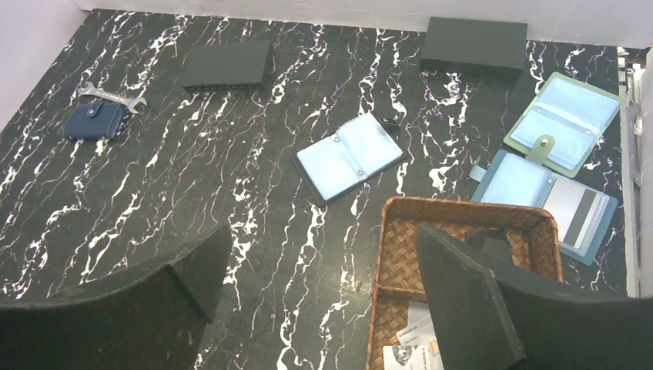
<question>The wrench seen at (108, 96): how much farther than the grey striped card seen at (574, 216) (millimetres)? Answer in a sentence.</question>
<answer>Measured from the camera, the wrench seen at (108, 96) sits behind the grey striped card seen at (574, 216) by 238 millimetres.</answer>
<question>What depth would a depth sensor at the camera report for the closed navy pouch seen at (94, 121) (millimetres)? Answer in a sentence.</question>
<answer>The picture puts the closed navy pouch seen at (94, 121) at a depth of 625 millimetres.</answer>
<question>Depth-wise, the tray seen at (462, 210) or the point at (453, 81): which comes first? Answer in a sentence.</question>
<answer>Out of the tray seen at (462, 210) and the point at (453, 81), closest to the camera is the tray seen at (462, 210).</answer>
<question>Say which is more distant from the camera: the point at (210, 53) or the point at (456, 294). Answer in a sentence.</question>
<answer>Of the point at (210, 53) and the point at (456, 294), the more distant from the viewpoint is the point at (210, 53).</answer>
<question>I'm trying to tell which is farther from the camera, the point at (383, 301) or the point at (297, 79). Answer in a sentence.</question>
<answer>Of the point at (383, 301) and the point at (297, 79), the more distant from the viewpoint is the point at (297, 79).</answer>
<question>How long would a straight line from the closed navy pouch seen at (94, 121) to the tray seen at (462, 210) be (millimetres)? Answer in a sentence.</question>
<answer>The tray seen at (462, 210) lies at a distance from the closed navy pouch seen at (94, 121) of about 662 millimetres.</answer>
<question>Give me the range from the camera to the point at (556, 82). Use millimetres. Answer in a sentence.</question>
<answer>The picture puts the point at (556, 82) at a depth of 515 millimetres.</answer>
